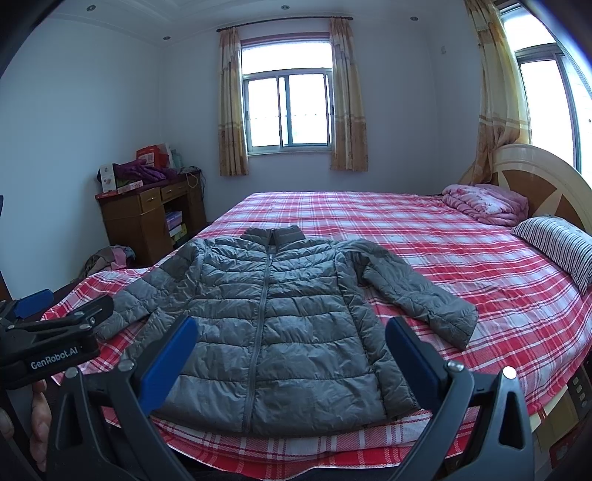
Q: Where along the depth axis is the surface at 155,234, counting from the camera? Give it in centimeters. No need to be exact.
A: approx. 171 cm
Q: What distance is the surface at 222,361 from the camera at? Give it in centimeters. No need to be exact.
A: approx. 32 cm
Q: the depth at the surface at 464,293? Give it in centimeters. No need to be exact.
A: approx. 43 cm
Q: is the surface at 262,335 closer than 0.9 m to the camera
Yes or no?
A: yes
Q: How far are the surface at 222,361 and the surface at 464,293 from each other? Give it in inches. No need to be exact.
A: approx. 22 in
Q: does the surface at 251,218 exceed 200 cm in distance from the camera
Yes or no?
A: no
